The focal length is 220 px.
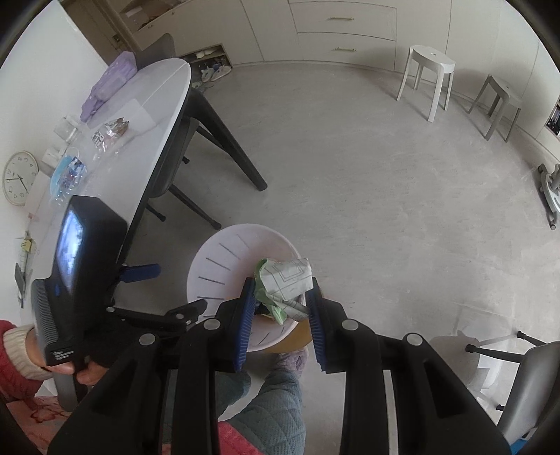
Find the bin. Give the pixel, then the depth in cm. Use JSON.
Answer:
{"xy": [224, 266], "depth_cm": 52.0}

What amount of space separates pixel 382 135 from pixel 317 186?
0.519m

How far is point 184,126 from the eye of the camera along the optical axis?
743 mm

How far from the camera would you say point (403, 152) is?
3.233ft

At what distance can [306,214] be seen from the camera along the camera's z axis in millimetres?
992

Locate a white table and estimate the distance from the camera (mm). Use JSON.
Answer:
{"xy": [165, 91], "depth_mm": 352}

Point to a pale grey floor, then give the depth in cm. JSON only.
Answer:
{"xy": [368, 175], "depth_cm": 98.8}

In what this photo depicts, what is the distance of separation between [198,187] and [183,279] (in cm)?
54.8

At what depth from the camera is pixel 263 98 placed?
1.410 metres

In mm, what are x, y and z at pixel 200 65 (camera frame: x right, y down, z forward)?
(-931, -1933, 1853)

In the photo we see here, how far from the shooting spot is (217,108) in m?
1.500

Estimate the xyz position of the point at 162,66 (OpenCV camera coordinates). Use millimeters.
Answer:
(-387, -542, 476)

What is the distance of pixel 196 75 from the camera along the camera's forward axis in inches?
76.30

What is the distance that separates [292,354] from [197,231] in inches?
30.84

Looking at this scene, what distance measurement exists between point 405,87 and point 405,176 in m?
0.901

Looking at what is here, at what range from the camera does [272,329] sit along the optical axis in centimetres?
48.4

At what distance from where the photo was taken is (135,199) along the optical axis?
237 millimetres

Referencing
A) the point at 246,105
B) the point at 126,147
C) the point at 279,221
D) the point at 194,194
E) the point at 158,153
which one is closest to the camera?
the point at 158,153

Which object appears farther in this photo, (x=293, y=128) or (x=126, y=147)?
(x=293, y=128)

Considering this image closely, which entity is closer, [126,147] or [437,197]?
[126,147]
